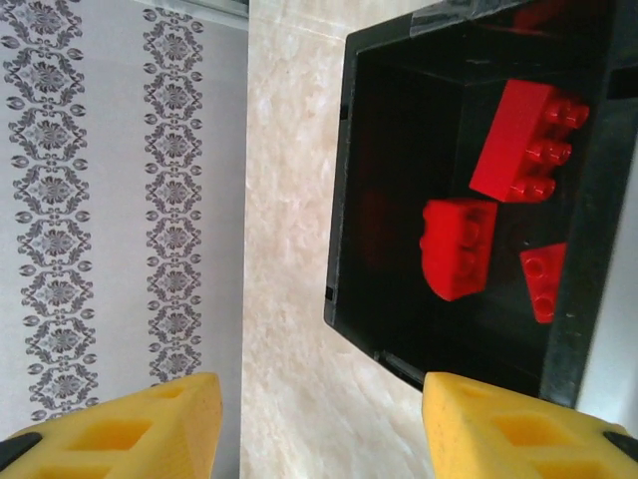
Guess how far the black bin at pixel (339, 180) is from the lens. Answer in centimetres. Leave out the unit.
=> 19.0
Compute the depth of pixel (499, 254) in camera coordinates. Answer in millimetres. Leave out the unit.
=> 205
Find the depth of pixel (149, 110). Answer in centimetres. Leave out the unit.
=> 47.8
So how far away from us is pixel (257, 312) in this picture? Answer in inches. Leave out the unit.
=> 18.7
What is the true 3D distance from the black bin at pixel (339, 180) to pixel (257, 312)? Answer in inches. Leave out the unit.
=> 12.5
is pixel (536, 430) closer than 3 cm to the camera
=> no
